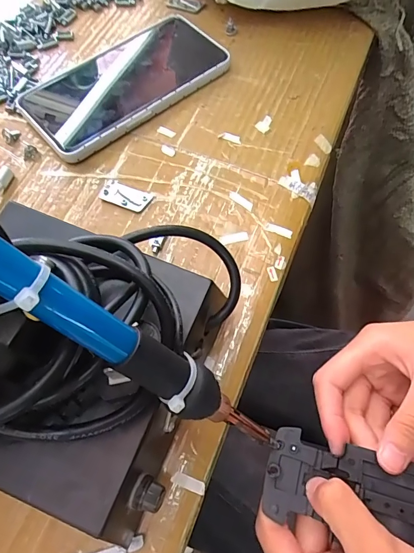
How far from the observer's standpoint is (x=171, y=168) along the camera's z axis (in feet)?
0.943

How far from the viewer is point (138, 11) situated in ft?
1.201

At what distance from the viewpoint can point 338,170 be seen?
1.660ft

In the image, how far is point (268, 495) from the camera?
20.7 cm

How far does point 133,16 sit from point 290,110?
0.602 ft

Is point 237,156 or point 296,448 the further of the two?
point 237,156

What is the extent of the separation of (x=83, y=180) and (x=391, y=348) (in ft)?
0.768

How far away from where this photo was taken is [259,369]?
16.82 inches

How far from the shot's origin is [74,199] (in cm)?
27.7

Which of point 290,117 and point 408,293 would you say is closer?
point 290,117

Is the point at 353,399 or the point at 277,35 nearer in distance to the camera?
the point at 353,399

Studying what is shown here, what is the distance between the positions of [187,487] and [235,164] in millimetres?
216

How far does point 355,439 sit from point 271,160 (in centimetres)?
19.7

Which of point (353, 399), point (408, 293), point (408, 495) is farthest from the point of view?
point (408, 293)

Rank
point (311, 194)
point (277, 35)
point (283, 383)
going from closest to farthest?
point (311, 194) < point (277, 35) < point (283, 383)

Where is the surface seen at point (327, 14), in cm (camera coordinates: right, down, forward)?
(11.0, -23.9, 35.3)

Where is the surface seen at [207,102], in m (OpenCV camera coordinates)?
(0.000, -0.142, 0.314)

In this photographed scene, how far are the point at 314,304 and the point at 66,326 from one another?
785mm

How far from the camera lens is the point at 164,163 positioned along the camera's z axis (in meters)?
0.289

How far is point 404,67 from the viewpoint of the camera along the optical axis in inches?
15.11

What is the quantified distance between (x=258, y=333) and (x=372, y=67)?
1.020 feet

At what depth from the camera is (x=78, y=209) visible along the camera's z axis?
27.4cm

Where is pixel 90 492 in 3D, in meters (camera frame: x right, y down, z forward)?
(-0.048, 0.089, 0.160)
